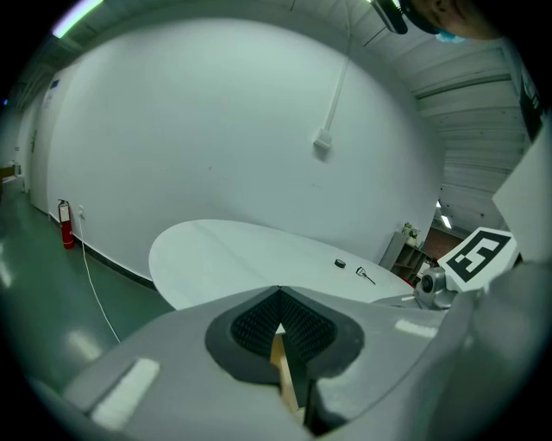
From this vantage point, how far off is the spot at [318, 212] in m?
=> 0.771 meters
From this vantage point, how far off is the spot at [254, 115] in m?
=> 0.556 meters
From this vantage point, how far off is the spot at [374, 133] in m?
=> 0.681 meters
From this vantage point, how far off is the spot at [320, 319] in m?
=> 0.061 meters
